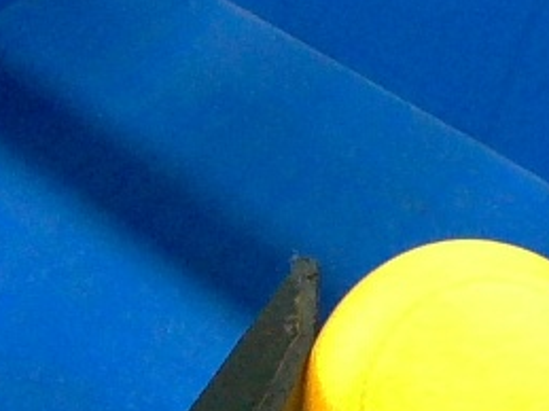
What's the camera depth reading for pixel (28, 90) in cm? -> around 46.4 cm
Pixel (117, 45) or pixel (492, 13), farther from camera? -> pixel (117, 45)
I want to know how far pixel (111, 318) is from the camera. Give it in cm. -> around 39.2 cm
Find the distance between pixel (454, 223) and the camera. Give it in cm. -> around 42.1 cm
What is the depth value of pixel (22, 335) in cm? -> around 38.6 cm
Estimate the distance between the camera and pixel (433, 399). Give it in cm. -> around 8.1 cm
